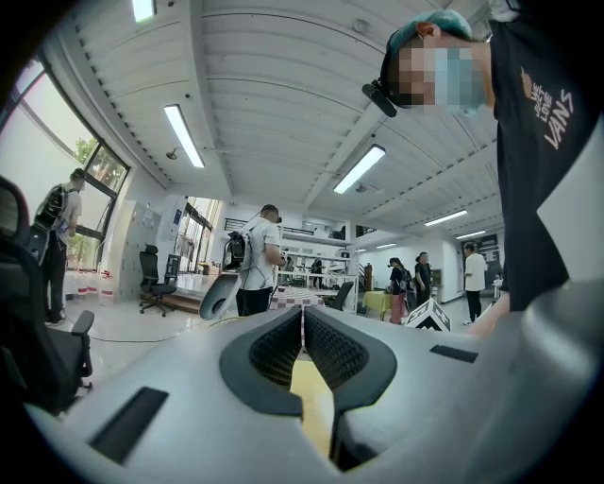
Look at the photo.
[request] Could you work out the distance between point [403, 156] and point [322, 145]? (in m)
[reply] 1.40 metres.
[request] what depth is point [403, 156] at
(in m)
[reply] 1.92 metres.
[request] What distance separates point [200, 131] from the camera? (in m)
[reply] 1.68 metres.
[request] If you measured from the camera, how much farther would point [395, 179] be than point [333, 145]? (in m)
[reply] 0.53 metres.
[request] From this vantage point, how far off is point [322, 145]? (in m)
[reply] 2.03 metres.
